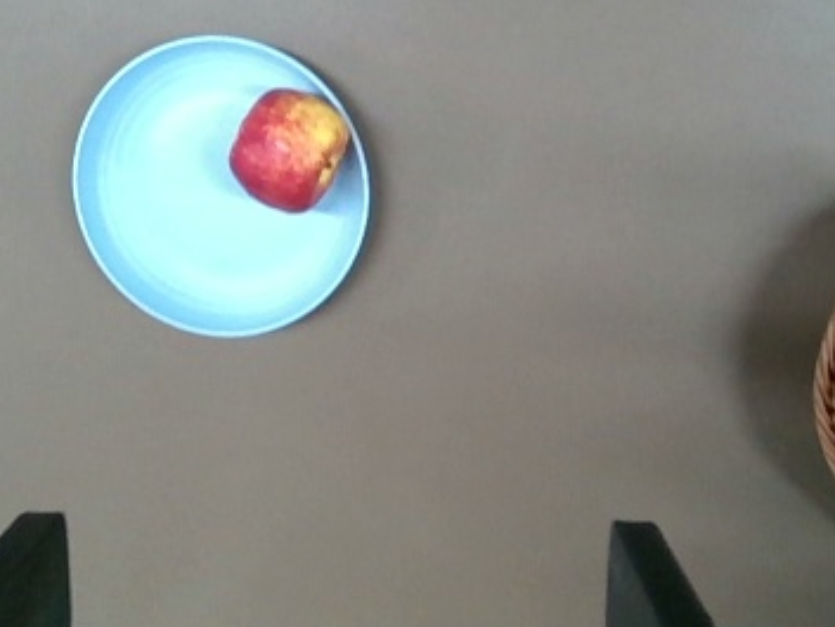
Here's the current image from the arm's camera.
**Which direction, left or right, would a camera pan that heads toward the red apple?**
Left.

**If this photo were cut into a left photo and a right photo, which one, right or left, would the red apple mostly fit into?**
Left.

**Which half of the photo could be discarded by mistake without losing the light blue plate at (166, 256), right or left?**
Right.

